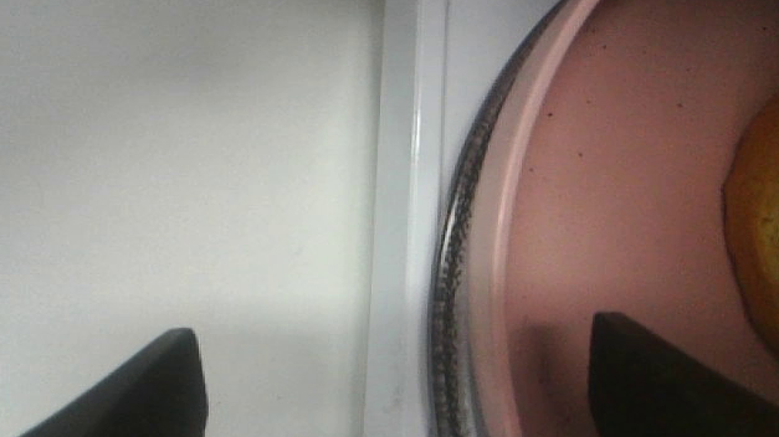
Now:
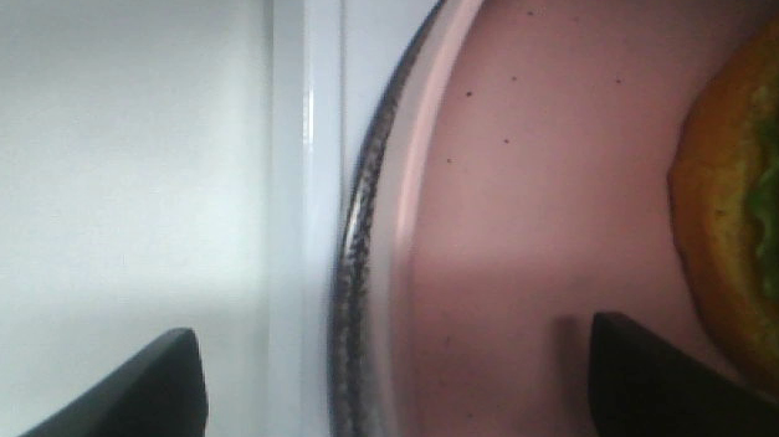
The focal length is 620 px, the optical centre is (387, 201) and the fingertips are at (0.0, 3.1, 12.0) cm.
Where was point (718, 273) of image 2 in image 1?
[762, 272]
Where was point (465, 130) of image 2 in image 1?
[543, 145]
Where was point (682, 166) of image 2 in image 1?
[735, 181]
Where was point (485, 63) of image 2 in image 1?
[565, 89]
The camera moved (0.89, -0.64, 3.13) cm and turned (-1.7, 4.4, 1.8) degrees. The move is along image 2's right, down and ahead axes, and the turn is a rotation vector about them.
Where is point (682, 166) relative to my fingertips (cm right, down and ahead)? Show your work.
Same point in image 1: (735, 181)
Lens distortion: small, but the parallax is too slight for a reliable depth
Depth by eye: about 15.1 cm
Right of the camera = (x - centre x) * depth / focal length = (682 - 387) * 15.1 / 620 = 7.2 cm
Down from the camera = (y - centre y) * depth / focal length = (166 - 201) * 15.1 / 620 = -0.9 cm
Offset = (right, down, depth) - fingertips = (7.2, -0.9, 15.1) - (0.0, 3.1, 12.0) = (7.2, -4.0, 3.1) cm
Between the fingers? no
